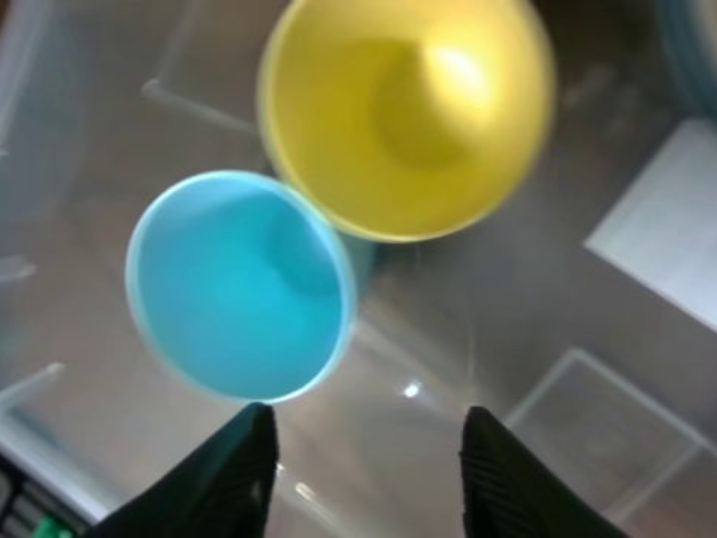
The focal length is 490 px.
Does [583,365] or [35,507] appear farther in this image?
[35,507]

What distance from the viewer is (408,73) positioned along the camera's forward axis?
211 millimetres

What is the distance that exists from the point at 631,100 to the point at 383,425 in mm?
191

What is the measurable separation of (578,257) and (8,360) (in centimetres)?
34.4

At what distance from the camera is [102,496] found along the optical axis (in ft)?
1.030

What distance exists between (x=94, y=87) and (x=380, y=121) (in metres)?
0.157

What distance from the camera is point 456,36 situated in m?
0.198

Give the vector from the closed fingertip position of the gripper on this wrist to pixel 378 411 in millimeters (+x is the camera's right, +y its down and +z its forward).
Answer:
(10, 41, 161)

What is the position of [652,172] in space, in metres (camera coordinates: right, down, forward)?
(0.122, -0.040, 0.199)

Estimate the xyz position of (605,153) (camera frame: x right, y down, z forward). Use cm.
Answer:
(10.4, -4.9, 20.2)

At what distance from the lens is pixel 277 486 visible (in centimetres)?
28.1

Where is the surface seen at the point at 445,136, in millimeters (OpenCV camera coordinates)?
(39, -58, 213)

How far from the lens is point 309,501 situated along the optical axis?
278 millimetres

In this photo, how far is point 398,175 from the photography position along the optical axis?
213mm

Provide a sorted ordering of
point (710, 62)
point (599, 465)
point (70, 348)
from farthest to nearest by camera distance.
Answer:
point (70, 348), point (599, 465), point (710, 62)

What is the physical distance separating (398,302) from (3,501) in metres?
0.287

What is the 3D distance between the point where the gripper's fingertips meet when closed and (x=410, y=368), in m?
0.154

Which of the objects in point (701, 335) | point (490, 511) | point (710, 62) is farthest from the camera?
point (701, 335)

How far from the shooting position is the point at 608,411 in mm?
226

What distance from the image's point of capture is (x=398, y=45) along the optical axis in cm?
20.5

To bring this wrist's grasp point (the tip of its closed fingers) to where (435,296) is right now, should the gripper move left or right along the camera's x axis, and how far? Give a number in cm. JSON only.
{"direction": "right", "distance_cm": 3.7}

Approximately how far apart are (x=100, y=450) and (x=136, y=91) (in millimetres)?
221

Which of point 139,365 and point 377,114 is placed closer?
point 377,114

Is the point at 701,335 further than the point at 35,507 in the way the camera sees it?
No

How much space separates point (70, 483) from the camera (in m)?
0.314

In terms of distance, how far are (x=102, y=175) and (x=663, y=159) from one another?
275mm

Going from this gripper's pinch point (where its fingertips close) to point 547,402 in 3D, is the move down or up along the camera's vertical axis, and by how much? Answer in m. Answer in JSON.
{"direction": "down", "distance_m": 0.030}
